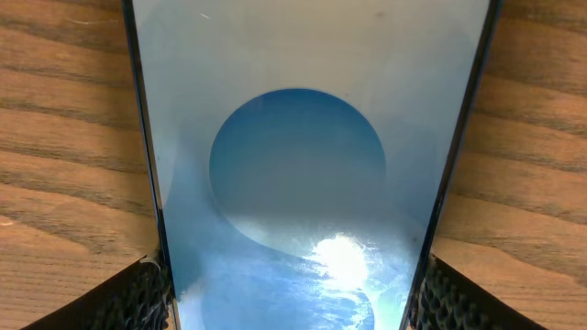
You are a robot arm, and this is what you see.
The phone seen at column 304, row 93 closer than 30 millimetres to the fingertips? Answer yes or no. no
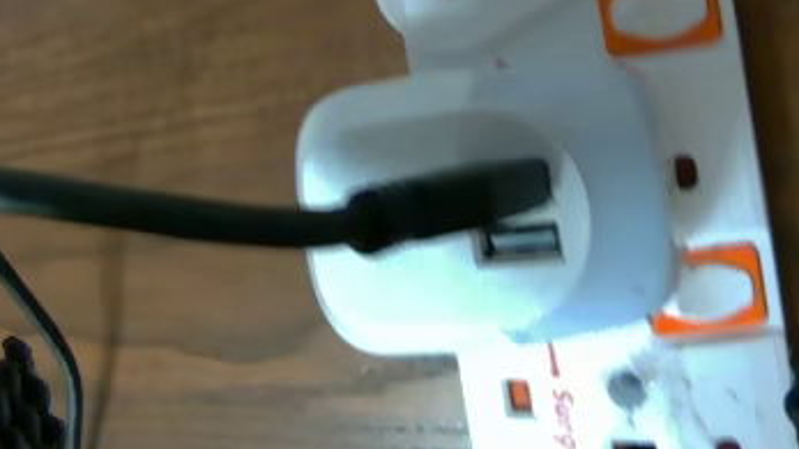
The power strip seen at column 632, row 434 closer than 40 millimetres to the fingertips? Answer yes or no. no
